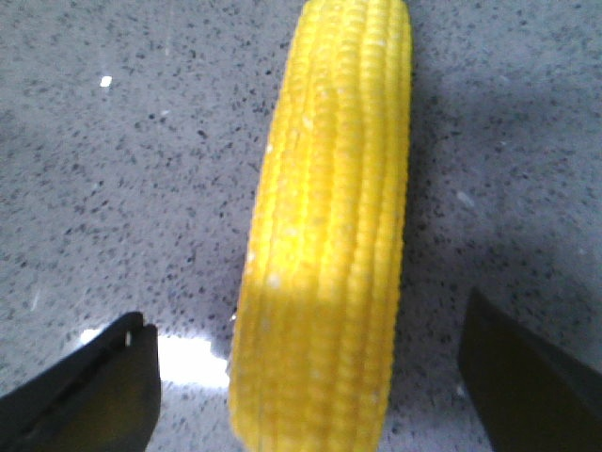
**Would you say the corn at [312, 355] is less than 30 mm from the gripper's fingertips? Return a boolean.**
True

